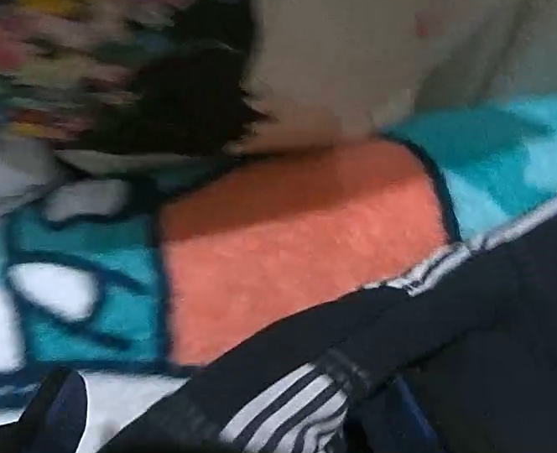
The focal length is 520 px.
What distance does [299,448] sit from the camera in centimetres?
16.6

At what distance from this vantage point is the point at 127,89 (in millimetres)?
157

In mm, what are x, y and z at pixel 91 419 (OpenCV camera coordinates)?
(-68, 72, 173)

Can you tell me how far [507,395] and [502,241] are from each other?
0.233 feet

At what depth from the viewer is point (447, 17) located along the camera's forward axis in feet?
0.61

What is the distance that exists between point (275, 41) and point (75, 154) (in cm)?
11.1

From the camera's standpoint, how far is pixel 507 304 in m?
0.20

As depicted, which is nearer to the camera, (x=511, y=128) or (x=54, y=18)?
(x=54, y=18)

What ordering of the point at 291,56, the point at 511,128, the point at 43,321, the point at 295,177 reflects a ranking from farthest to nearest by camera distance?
the point at 511,128 → the point at 295,177 → the point at 43,321 → the point at 291,56

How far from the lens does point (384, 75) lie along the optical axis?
213 millimetres

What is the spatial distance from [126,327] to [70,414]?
9.5cm

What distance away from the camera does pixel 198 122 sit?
0.616 ft

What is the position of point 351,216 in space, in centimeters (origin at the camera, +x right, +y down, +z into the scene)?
(3.3, -0.4, 23.0)

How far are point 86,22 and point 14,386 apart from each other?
0.458 ft

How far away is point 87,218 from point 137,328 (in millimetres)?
60

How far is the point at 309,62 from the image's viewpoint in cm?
17.2

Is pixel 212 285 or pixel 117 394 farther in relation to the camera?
pixel 212 285

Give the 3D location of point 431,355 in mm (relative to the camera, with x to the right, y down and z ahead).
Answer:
(60, 49, 190)

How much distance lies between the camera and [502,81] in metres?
0.32

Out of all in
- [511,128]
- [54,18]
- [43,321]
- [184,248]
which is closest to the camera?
[54,18]

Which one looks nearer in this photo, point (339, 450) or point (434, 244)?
point (339, 450)

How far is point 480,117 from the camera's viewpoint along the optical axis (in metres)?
0.28

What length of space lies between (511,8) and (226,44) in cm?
19.7
